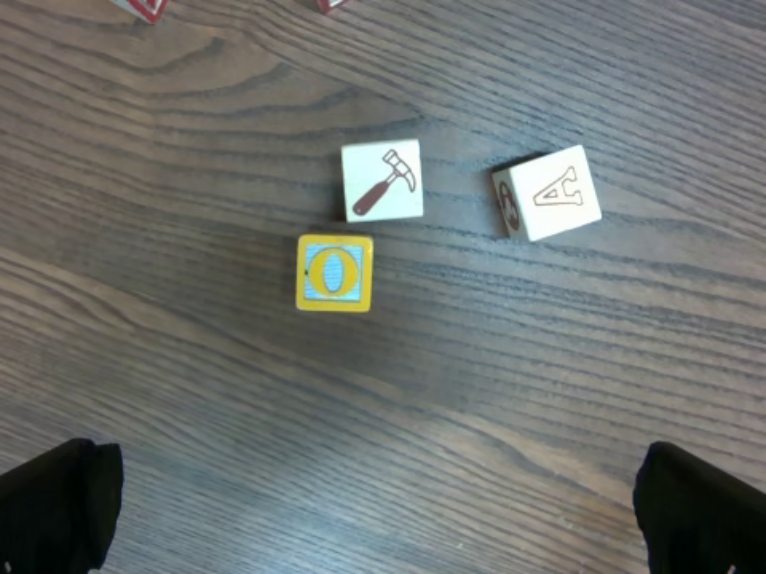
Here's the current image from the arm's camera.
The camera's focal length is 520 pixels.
- Operator question: is the hammer cube at x=383, y=193 on the right of the gripper? Write 1 for yes and 0 for no.
- 1
- How far is it, along the gripper's heading, from the fingertips to the hammer cube at x=383, y=193 (cm)? Answer in a sentence.
- The hammer cube at x=383, y=193 is 13 centimeters ahead.
